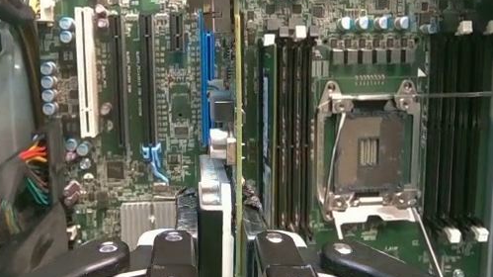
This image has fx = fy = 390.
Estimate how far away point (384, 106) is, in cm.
27.5
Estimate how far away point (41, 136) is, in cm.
24.5
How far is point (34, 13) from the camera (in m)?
0.224
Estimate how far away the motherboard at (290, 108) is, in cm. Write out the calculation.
Real size ~ 31.3 cm
Edge pixels: (43, 112), (486, 105)
Size in the image = sqrt((486 - 43)**2 + (112 - 105)**2) = 443 px
Distance from the camera = focal length * real size / size in the image = 390 * 31.3 / 443 = 27.6 cm
